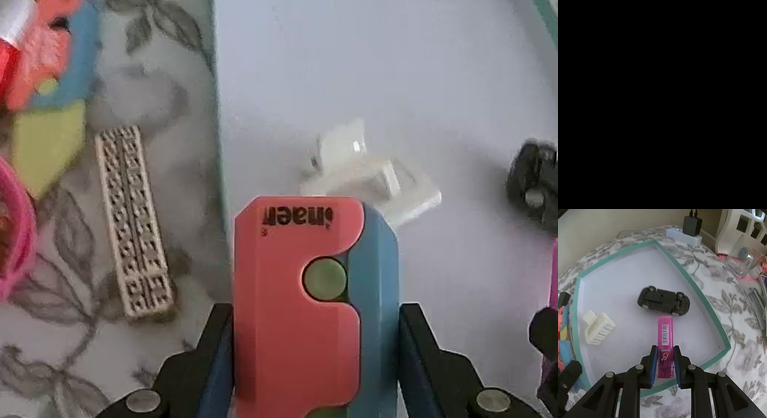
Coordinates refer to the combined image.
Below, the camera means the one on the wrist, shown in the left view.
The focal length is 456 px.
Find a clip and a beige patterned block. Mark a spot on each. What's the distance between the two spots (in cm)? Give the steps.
Clip: at (366, 174), depth: about 18.1 cm
Beige patterned block: at (134, 209), depth: about 16.9 cm
Difference in the image plane: about 9.2 cm
Depth difference = 18.1 - 16.9 = 1.2 cm
Straight-line distance = sqrt(difference in the image plane^2 + depth difference^2) = sqrt(9.2^2 + 1.2^2) = 9.3 cm
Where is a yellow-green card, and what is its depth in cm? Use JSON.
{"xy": [47, 135], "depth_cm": 17.0}
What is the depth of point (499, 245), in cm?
21.5
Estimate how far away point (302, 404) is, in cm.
9.9
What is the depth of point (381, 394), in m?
0.101
